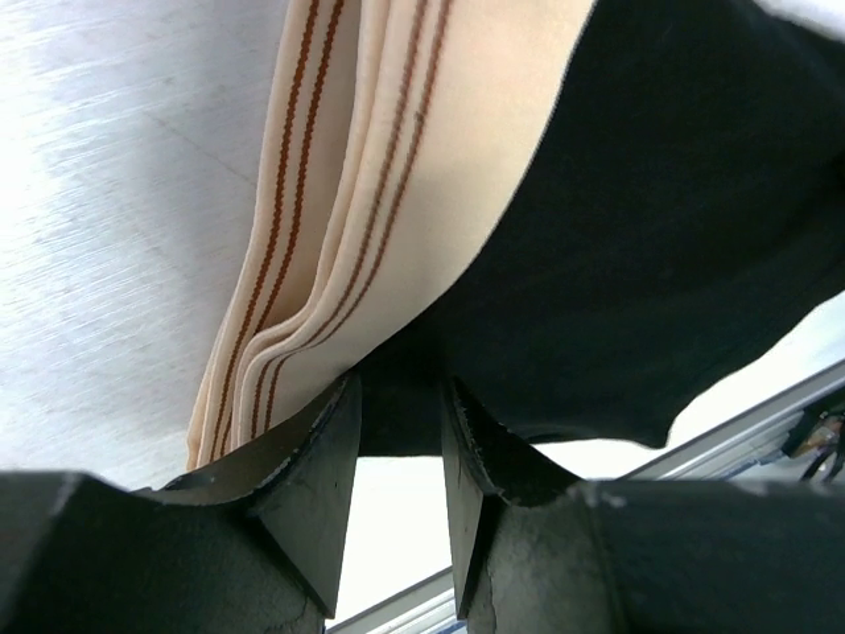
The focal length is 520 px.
### What's the distance from my viewpoint to the black fabric seen at column 667, row 238?
I'd say 0.169 m.

### How far to the side of the end effector does the black fabric seen at column 667, row 238 lie?
0.085 m to the right or so.

